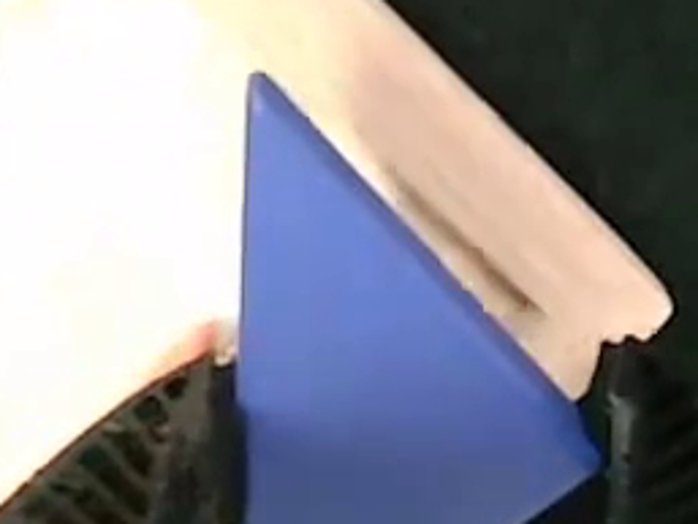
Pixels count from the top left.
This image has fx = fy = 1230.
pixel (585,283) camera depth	13.4 centimetres
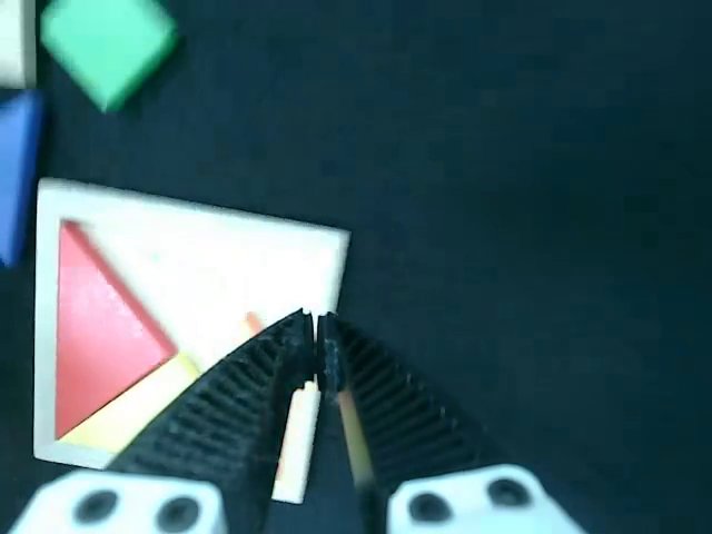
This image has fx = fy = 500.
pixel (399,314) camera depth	21.0 centimetres
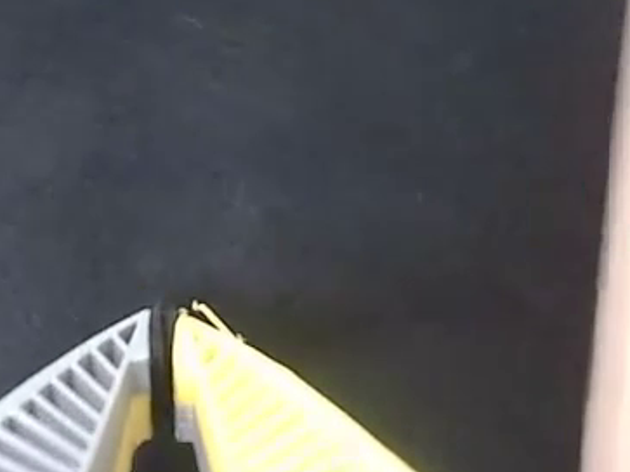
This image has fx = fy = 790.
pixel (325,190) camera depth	13.6 centimetres
